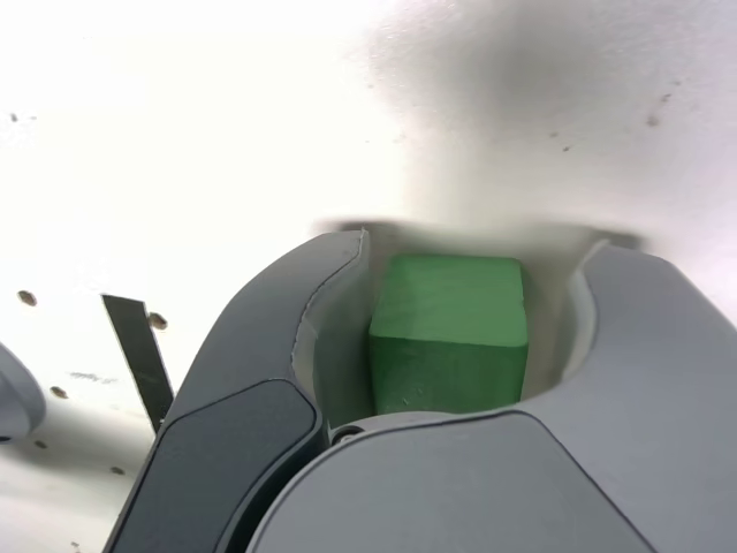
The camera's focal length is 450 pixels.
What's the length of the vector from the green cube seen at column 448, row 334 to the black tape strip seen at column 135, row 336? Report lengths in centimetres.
My estimate is 15.1 cm.
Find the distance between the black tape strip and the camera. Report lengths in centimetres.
About 19.8 cm from the camera.
